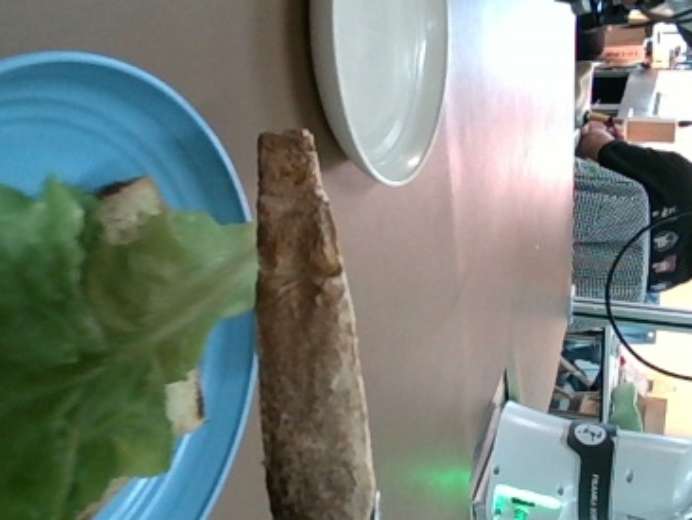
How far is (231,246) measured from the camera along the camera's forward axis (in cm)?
24.6

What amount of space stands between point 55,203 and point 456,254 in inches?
21.39

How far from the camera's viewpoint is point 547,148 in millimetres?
1166

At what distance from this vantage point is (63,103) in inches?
9.68

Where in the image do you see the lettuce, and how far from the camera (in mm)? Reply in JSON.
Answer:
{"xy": [12, 362], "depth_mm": 204}

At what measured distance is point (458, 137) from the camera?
699mm

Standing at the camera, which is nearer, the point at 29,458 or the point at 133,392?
the point at 29,458

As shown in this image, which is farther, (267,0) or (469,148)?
(469,148)

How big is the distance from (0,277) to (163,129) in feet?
0.33

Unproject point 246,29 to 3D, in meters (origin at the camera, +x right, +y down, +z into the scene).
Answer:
(-0.048, -0.112, 0.356)

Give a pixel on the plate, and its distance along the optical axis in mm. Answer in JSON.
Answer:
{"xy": [12, 116], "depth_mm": 230}

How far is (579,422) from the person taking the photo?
88.2 cm

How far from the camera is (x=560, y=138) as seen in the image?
1285 millimetres

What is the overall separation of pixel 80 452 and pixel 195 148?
0.13m

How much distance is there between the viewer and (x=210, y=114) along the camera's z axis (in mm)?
335

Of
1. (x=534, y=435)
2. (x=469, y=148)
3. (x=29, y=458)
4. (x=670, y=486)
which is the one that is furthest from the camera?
(x=534, y=435)

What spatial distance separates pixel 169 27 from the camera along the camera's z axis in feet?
1.00

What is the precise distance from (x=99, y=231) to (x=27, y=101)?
0.153 ft

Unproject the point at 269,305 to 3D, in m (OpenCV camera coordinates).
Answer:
(-0.014, 0.009, 0.141)
